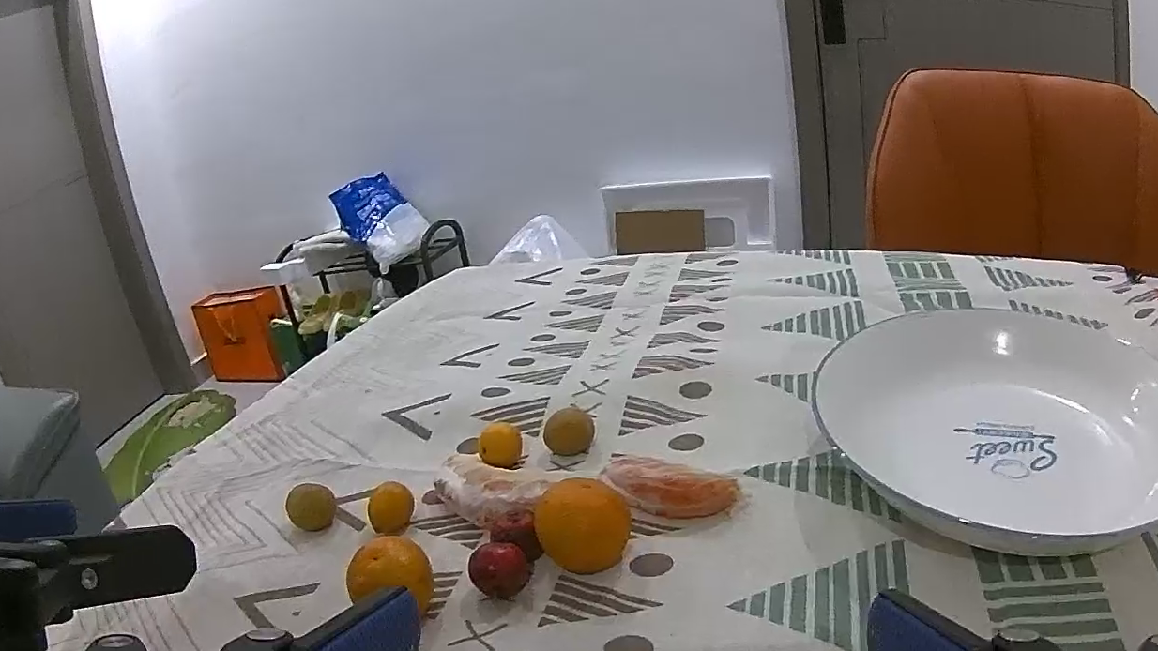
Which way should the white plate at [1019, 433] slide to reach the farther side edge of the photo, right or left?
left

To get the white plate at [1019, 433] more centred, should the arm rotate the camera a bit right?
yes

